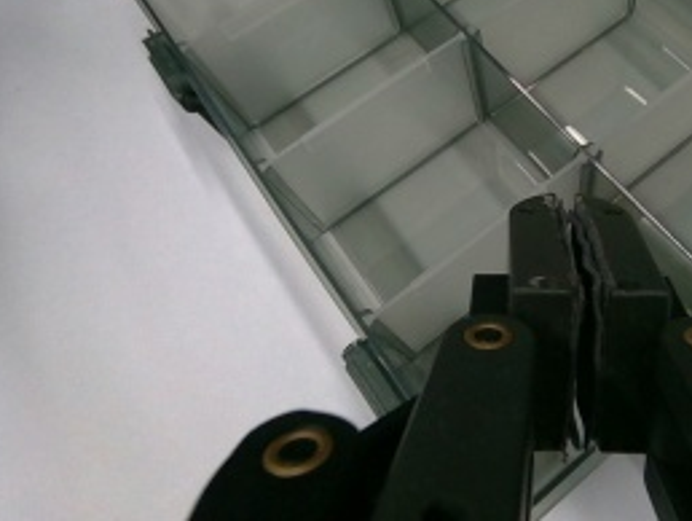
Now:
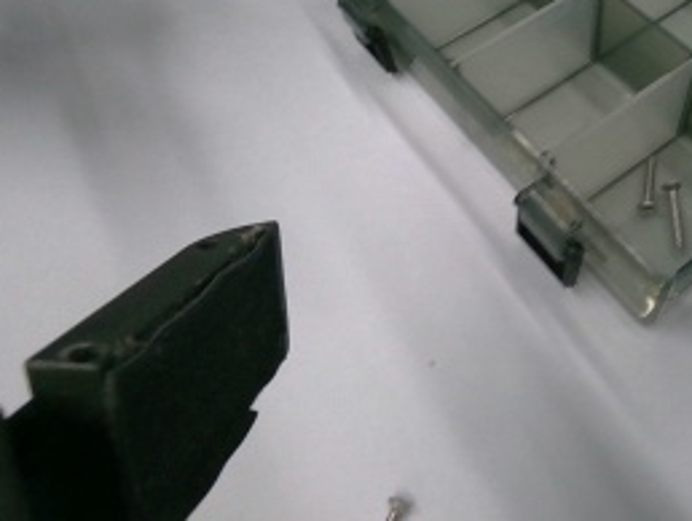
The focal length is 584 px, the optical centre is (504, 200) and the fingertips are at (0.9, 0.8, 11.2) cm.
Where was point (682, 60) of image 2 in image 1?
[568, 157]
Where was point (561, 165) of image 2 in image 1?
[392, 322]
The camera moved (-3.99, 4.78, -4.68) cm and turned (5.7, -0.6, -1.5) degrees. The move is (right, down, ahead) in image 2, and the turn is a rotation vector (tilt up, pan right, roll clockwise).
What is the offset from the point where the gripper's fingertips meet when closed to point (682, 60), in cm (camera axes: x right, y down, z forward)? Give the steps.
Match in image 1: (568, 157)
Lens distortion: small
Corrected for the turn = (568, 157) rotated by (-5.7, 0.6, 1.5) degrees = (574, 217)
Disparity in y = 217 - 60 = 157 px
Pixels from centre = 217 - 200 = 17 px
Depth = (focal length * move down - pixels from centre * move ahead) / disparity = (584 * 4.78 - 17 * (-4.68)) / 157 = (2791.52 - (-79.56)) / 157 = 2871.08 / 157 = 18.3 cm
Right of the camera = (x - centre x) * depth / focal length = (682 - 504) * 18.3 / 584 = 5.6 cm
Down from the camera = (y - centre y) * depth / focal length = (60 - 200) * 18.3 / 584 = -4.4 cm
From the fingertips = (right, down, depth) - fingertips = (5.6, -4.4, 18.3) - (0.9, 0.8, 11.2) = (4.7, -5.2, 7.1) cm
Between the fingers? no
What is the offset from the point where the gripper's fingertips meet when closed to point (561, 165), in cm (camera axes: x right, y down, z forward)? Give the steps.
Match in image 1: (392, 322)
Lens distortion: small
Corrected for the turn = (392, 322) rotated by (-5.7, 0.6, 1.5) degrees = (391, 381)
Disparity in y = 381 - 165 = 216 px
Pixels from centre = 381 - 200 = 181 px
Depth = (focal length * move down - pixels from centre * move ahead) / disparity = (584 * 4.78 - 181 * (-4.68)) / 216 = (2791.52 - (-847.08)) / 216 = 3638.6 / 216 = 16.8 cm
Right of the camera = (x - centre x) * depth / focal length = (561 - 504) * 16.8 / 584 = 1.6 cm
Down from the camera = (y - centre y) * depth / focal length = (165 - 200) * 16.8 / 584 = -1.0 cm
From the fingertips = (right, down, depth) - fingertips = (1.6, -1.0, 16.8) - (0.9, 0.8, 11.2) = (0.7, -1.8, 5.6) cm
Between the fingers? no
